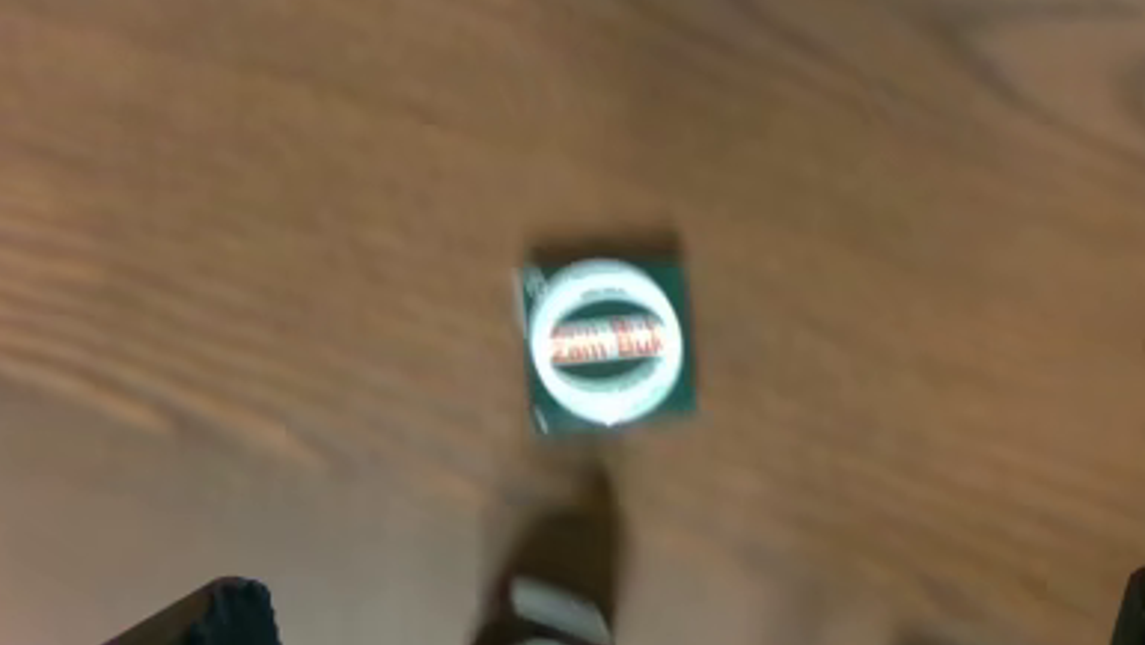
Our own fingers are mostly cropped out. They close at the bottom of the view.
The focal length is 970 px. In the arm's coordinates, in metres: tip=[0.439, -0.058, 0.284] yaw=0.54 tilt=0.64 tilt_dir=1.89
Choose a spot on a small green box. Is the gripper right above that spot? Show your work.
Small green box: at (602, 304)
Where the gripper would land: (549, 484)
Gap right in the picture: about 0.017 m
Gap up in the picture: about 0.069 m
Picture right, in the arm's axes = (cos(yaw), sin(yaw)) = (cos(0.54), sin(0.54)) = (0.858, 0.514)
Picture up, in the arm's axes = (-sin(yaw), cos(yaw)) = (-0.514, 0.858)
Move = gap right * picture right + gap up * picture up = 0.017 * (0.858, 0.514) + 0.069 * (-0.514, 0.858) = (-0.021, 0.068) m
Goal = tip + move = (0.439, -0.058) + (-0.021, 0.068) = (0.418, 0.010) m
Distance to move = sqrt((-0.021)^2 + 0.068^2) = 0.071 m
Lined up (within 0.02 m)? 0.071 >= 0.02, so no
